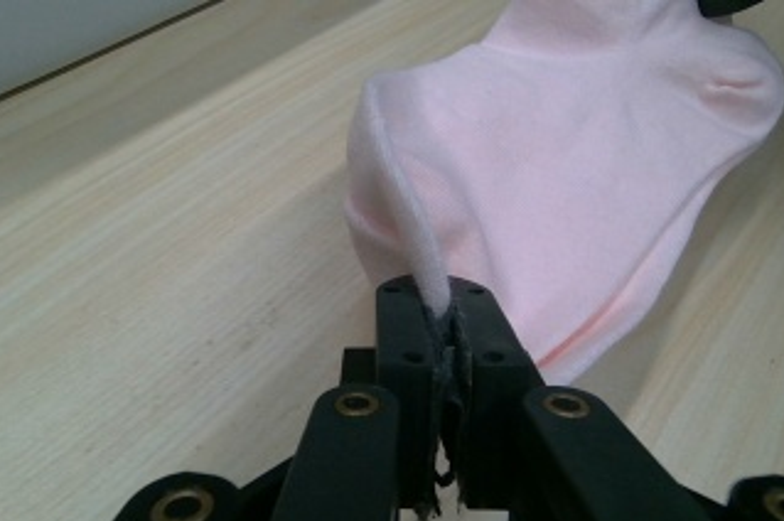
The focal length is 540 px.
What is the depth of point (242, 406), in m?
0.14
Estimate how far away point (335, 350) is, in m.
0.15
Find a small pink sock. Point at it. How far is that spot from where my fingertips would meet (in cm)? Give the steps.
Where the fingertips would meet: pixel (429, 330), depth ≈ 11.4 cm
Small pink sock: pixel (544, 151), depth ≈ 15.2 cm
Ahead = object depth - fingertip depth = 15.2 - 11.4 = 3.8 cm
Right of the fingertips ≈ 3.6 cm
Down from the fingertips ≈ -4.9 cm
Distance = sqrt(ahead^2 + right^2 + down^2) = sqrt(3.8^2 + 3.6^2 + (-4.9)^2) = 7.2 cm
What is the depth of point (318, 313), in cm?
15.6
